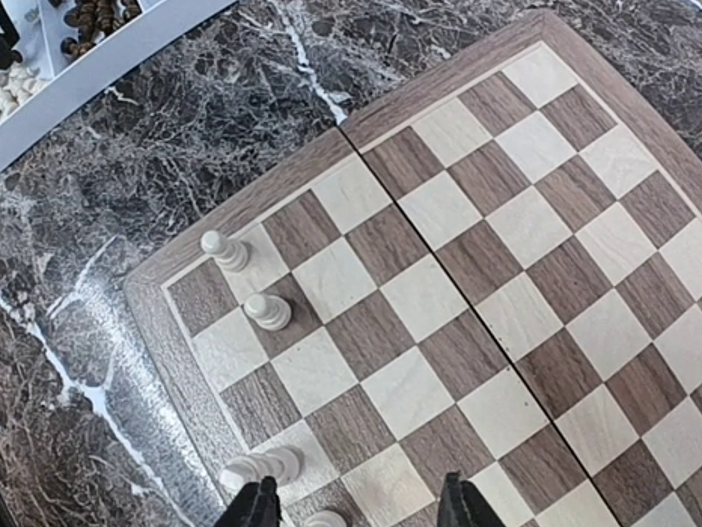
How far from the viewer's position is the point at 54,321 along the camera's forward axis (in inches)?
11.39

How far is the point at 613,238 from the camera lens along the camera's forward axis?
0.711ft

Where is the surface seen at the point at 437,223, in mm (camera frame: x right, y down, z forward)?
(40, -18, 234)

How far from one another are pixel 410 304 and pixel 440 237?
34 mm

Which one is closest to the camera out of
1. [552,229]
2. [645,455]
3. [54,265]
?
[645,455]

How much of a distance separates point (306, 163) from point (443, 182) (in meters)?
0.069

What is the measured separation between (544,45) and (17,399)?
384mm

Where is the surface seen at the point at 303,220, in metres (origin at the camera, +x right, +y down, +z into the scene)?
(-0.023, -0.021, 0.247)

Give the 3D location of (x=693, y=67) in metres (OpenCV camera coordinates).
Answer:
(0.214, -0.121, 0.257)

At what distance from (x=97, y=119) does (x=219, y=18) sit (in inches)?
4.47

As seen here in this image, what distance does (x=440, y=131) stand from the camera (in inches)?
9.73

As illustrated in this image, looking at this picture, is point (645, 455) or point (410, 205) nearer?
point (645, 455)

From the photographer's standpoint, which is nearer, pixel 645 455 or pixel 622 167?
pixel 645 455

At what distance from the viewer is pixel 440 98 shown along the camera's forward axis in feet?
0.829

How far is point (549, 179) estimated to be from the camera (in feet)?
0.755

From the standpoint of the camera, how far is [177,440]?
0.834 ft

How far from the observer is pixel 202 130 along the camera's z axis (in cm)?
30.6

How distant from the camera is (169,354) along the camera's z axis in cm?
24.3

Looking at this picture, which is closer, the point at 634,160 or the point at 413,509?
the point at 413,509

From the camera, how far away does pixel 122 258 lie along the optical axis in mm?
291

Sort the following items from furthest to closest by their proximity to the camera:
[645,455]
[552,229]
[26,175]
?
[26,175]
[552,229]
[645,455]

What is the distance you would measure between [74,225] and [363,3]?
24.1 cm

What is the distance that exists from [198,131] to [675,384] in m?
0.297
